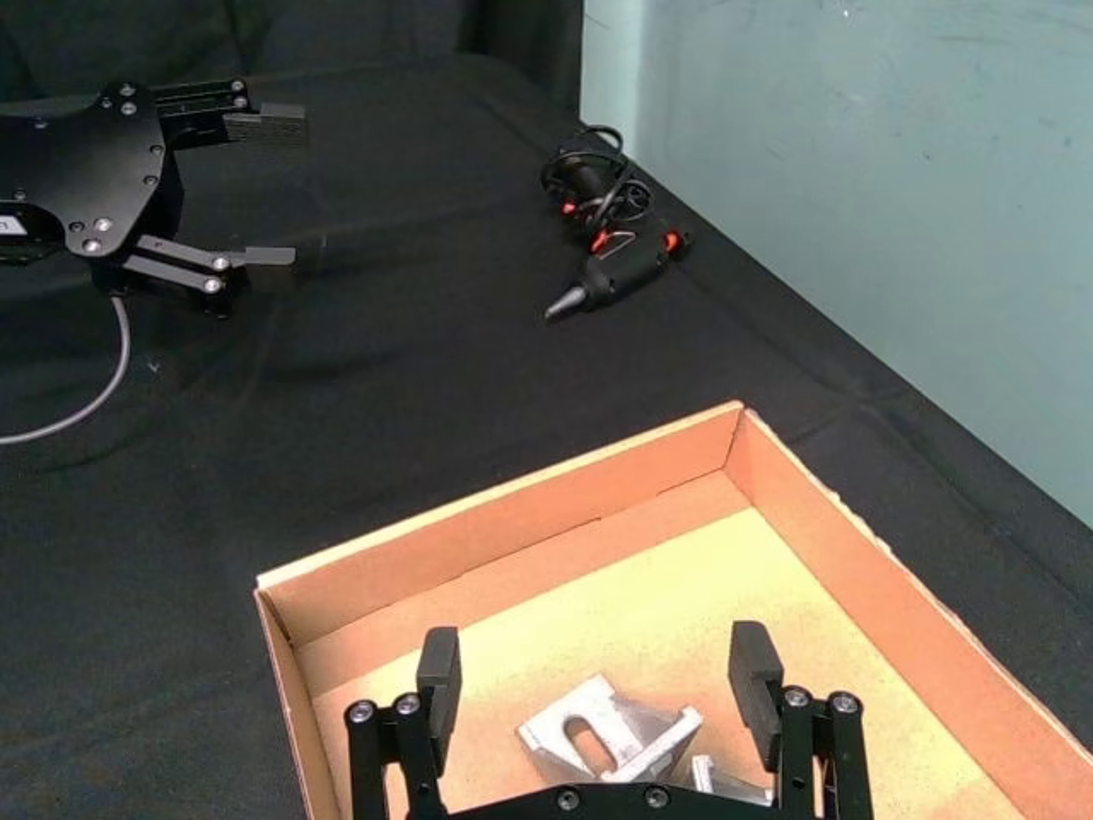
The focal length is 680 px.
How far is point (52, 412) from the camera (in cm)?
31.6
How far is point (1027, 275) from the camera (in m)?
0.547
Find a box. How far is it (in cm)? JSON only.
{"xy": [612, 562], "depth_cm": 27.3}
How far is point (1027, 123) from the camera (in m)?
0.514
